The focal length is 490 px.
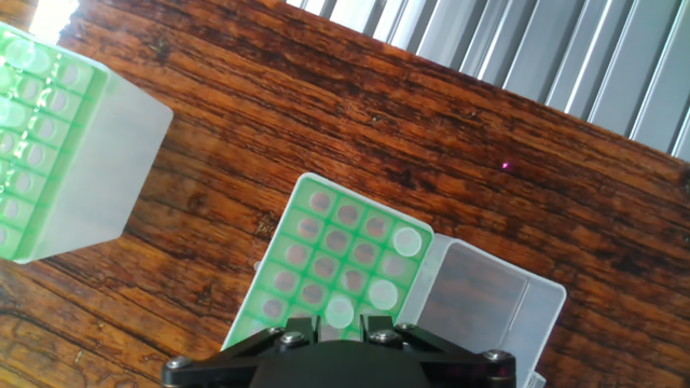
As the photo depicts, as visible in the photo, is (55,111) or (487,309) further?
(487,309)

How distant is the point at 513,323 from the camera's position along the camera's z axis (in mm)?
413

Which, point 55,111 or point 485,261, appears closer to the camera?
point 55,111

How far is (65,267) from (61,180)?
0.525 feet

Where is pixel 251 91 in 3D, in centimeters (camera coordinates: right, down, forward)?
(-8.3, -8.5, 41.9)

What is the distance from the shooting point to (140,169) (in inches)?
15.70

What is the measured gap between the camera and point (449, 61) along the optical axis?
1.391 ft

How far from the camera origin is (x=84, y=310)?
41.2 cm

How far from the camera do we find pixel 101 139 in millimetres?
314

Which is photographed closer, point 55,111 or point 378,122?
point 55,111

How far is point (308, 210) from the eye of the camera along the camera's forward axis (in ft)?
0.928

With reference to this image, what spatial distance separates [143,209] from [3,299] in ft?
0.459

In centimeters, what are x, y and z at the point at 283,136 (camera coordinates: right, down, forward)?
(-5.6, -4.6, 41.8)

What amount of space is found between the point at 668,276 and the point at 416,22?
1.009ft

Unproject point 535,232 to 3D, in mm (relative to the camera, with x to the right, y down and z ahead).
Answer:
(160, 37, 418)

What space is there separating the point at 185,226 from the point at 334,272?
189mm

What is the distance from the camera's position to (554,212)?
41.9 centimetres

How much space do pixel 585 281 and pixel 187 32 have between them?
1.319 ft

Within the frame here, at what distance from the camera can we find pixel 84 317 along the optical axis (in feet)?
1.353

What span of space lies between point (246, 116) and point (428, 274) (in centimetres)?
20.5

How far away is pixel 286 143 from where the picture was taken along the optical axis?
1.372 ft
